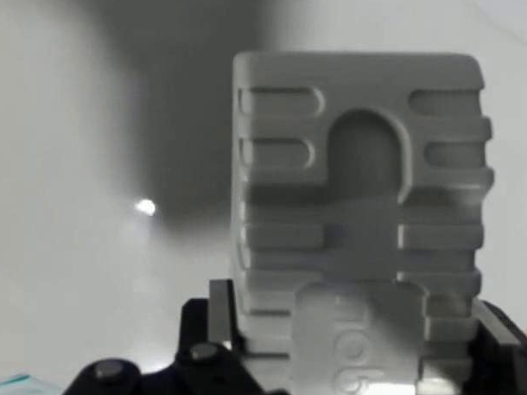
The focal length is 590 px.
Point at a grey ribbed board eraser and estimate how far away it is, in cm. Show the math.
Pixel: (363, 128)
Endpoints: (233, 246), (477, 248)
Span in pixels = sqrt((477 - 233)^2 + (248 - 246)^2) = 244 px
Actual span: about 5.6 cm
Distance from the camera = focal length * actual span / span in pixels = 590 * 5.6 / 244 = 13.5 cm
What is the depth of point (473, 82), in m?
0.13
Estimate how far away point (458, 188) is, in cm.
13.2
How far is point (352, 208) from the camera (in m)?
0.13
